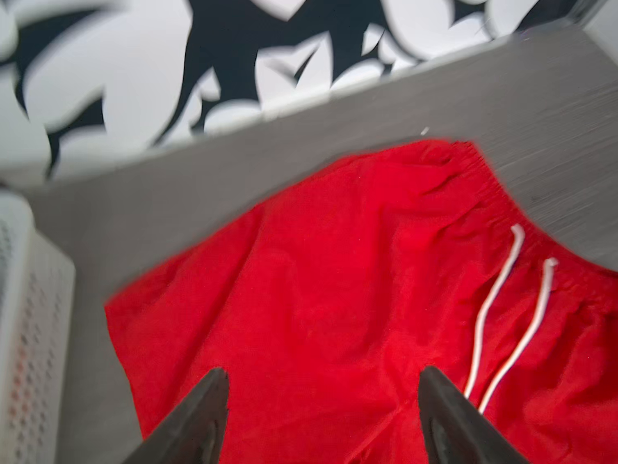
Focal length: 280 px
**What's the depth to the surface at 427,247 in millimeters?**
About 356 millimeters from the camera.

**What's the depth to the surface at 192,115 in millimeters?**
About 432 millimeters from the camera.

**What's the depth to the surface at 354,93 in millimeters?**
About 459 millimeters from the camera.

**What's the depth to the surface at 376,27 in millimeters?**
About 415 millimeters from the camera.

**What's the depth to the surface at 258,118 in millimeters?**
About 449 millimeters from the camera.

**What's the depth to the surface at 505,405 in millimeters?**
About 291 millimeters from the camera.

**Quick sanity check: the surface at 341,121 more than 200 millimeters out from the camera?**
Yes

**what is distance between the surface at 341,121 and the surface at 258,118
I need it in millimeters.**
Close to 136 millimeters.

